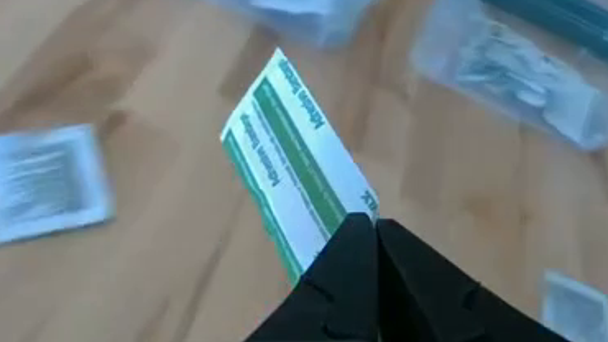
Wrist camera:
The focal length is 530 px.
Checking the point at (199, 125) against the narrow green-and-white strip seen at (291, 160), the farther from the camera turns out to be the point at (199, 125).
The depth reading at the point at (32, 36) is 0.314m.
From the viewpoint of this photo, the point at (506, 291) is 0.315m away.
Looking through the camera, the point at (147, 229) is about 0.267m away.
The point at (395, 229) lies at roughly 0.100m from the camera.
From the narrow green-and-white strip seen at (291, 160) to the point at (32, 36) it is 0.248m.
